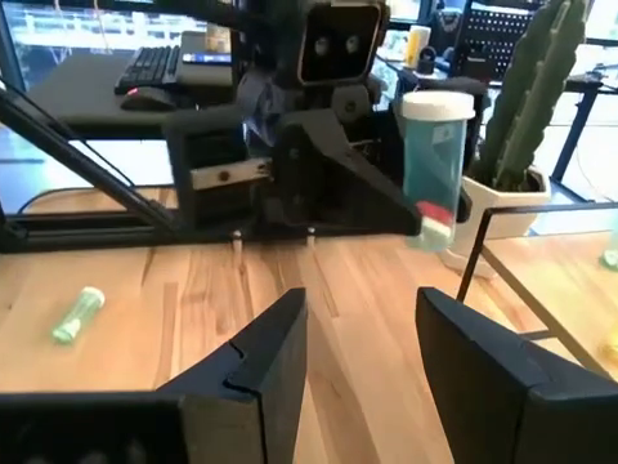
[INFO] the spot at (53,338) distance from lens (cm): 44.0
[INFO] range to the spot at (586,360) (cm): 27.3
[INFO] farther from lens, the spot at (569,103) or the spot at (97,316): spot at (569,103)
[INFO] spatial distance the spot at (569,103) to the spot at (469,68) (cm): 191.4
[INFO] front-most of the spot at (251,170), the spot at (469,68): spot at (251,170)
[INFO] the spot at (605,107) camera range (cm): 392.8
